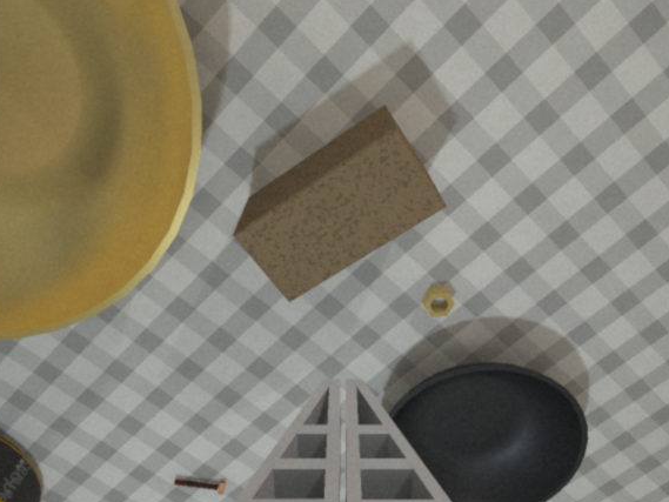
more distant of the box seen at (338, 206) / the bolt seen at (201, 484): the bolt
estimated 3D distance, the nut seen at (439, 308) to the box seen at (338, 206): 0.093m
the point at (47, 156) z-depth: 0.226m
the nut seen at (439, 308) observed depth: 0.259m
dist the point at (527, 290) to the bowl seen at (494, 436): 0.089m
farther from camera (the bowl seen at (494, 436) vs the point at (5, 101)): the bowl seen at (494, 436)
the point at (151, 414)/the point at (107, 268) closer to camera: the point at (107, 268)
farther item, the point at (231, 95) vs the point at (215, 316): the point at (215, 316)
